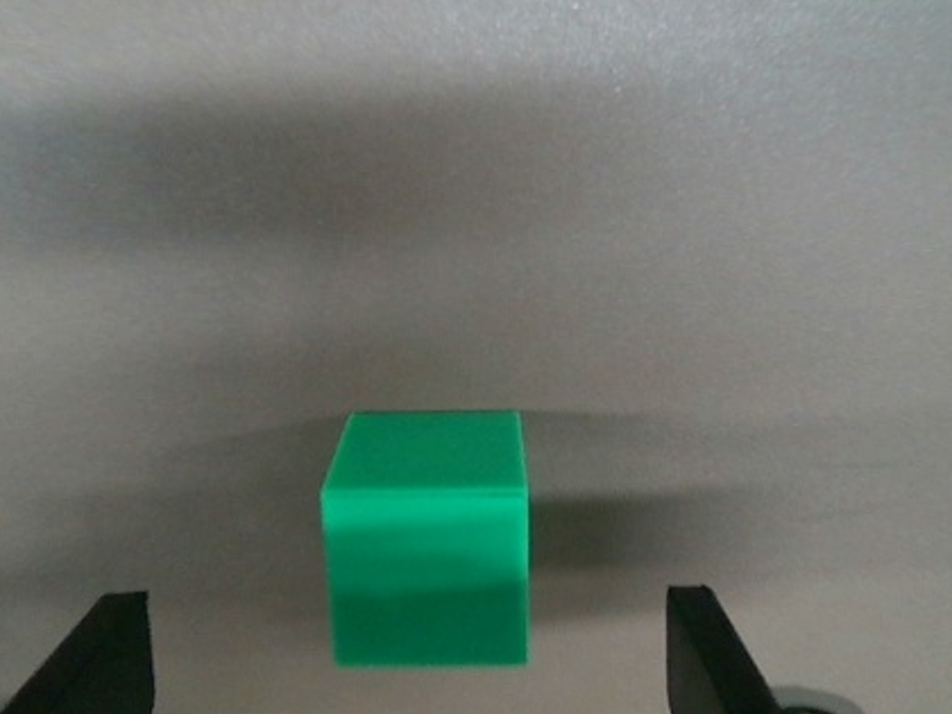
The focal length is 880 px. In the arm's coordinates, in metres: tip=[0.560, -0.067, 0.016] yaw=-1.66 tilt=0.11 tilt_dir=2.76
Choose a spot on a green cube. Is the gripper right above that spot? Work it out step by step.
Green cube: pixel (429, 570)
Where the gripper would land: (410, 603)
Gap right in the picture ≈ 0.005 m
Gap up in the picture ≈ 0.014 m
Picture right, in the arm's axes = (cos(yaw), sin(yaw)) = (cos(-1.66), sin(-1.66)) = (-0.089, -0.996)
Picture up, in the arm's axes = (-sin(yaw), cos(yaw)) = (0.996, -0.089)
Move = gap right × picture right + gap up × picture up = 0.005 × (-0.089, -0.996) + 0.014 × (0.996, -0.089) = (0.013, -0.006) m
New position = tip + move = (0.560, -0.067) + (0.013, -0.006) = (0.573, -0.073) m
Distance to move = √(0.013² + (-0.006)²) = 0.014 m
Lined up (within 0.02 m)? 0.014 < 0.02, so yes
